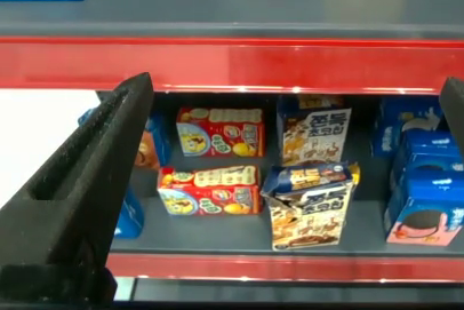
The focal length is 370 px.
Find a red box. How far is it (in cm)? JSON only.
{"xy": [220, 132], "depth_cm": 62.3}
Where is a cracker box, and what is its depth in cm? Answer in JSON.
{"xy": [213, 191], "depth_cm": 55.7}
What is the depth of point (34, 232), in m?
0.07
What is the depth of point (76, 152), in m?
0.09
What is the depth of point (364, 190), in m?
0.64
